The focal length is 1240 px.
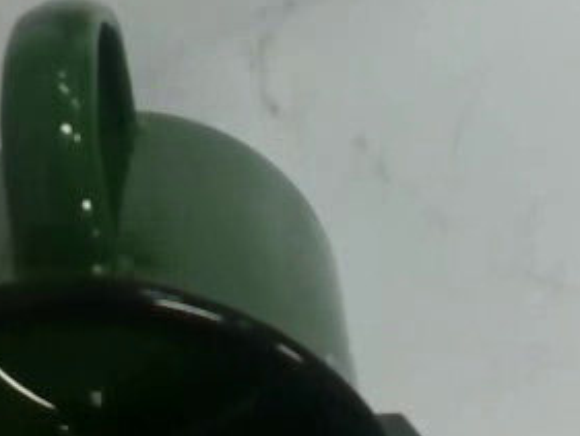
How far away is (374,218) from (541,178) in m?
0.046

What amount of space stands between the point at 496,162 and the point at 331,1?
6.3cm

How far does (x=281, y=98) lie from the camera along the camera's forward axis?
0.349 m

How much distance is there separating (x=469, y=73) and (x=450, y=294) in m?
0.061

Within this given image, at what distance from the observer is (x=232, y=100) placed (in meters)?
0.349

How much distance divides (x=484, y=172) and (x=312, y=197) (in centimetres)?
4.7

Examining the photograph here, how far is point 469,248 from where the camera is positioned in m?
0.356

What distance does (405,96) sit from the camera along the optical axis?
0.350 m

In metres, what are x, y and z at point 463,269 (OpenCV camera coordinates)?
(0.048, 0.015, 0.356)

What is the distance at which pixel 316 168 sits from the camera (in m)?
0.352

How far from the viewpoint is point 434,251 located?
14.00 inches

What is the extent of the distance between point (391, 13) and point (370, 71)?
16 mm

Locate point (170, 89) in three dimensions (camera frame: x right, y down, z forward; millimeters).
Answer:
(-33, -36, 348)

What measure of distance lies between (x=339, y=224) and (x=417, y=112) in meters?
0.037

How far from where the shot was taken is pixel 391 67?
348mm

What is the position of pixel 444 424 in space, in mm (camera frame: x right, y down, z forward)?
(44, 59, 362)

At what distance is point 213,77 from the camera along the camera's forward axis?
13.69 inches

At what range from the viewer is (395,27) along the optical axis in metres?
0.347
